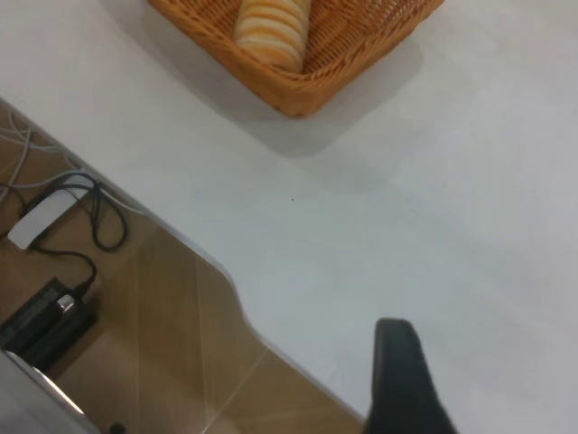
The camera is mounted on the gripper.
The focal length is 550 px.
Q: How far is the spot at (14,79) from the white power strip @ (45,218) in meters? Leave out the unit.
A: 0.969
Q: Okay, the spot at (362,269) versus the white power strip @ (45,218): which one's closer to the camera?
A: spot at (362,269)
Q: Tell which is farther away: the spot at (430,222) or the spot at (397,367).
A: spot at (430,222)
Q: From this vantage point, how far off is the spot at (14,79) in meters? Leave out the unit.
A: 0.504
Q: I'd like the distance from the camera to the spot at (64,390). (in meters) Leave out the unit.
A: 1.242
